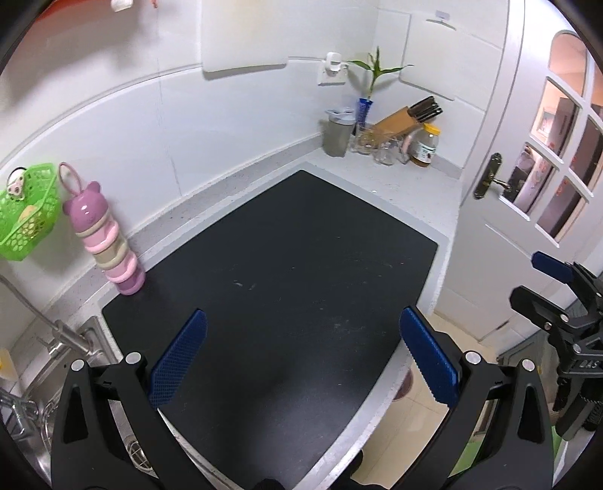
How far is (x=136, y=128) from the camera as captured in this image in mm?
279

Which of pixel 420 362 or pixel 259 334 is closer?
pixel 420 362

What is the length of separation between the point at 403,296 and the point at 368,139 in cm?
58.9

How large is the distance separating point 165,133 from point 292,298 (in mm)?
378

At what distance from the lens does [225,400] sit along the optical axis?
0.263m

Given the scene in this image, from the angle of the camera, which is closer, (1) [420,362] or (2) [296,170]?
(1) [420,362]

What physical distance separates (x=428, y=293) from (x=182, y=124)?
1.924 feet

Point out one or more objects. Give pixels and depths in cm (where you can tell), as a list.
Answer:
- black mat (286,287): 40.4 cm
- sink (45,381)
- white door (528,189)
- bin (402,388)

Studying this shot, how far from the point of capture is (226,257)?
1.423ft

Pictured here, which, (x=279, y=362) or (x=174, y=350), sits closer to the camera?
(x=174, y=350)

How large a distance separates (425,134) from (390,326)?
0.742 m

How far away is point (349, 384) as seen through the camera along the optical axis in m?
0.297

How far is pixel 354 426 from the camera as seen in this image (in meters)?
0.251

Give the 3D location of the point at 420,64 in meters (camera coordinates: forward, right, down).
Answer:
(0.597, 0.463, -0.691)

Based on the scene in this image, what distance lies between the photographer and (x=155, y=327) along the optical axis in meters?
0.318

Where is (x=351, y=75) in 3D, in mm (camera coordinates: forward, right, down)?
(687, 191, -634)

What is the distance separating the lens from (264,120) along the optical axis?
519 millimetres

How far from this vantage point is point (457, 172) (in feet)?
2.542
